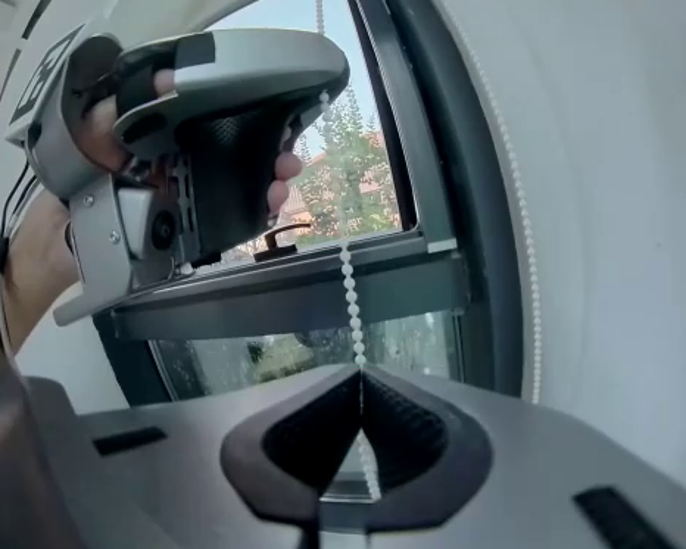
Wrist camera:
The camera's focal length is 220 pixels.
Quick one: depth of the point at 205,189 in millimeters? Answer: 104
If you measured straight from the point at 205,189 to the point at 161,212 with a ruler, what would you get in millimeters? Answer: 28
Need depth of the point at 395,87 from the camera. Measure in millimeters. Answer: 203
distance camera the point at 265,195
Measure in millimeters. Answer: 114
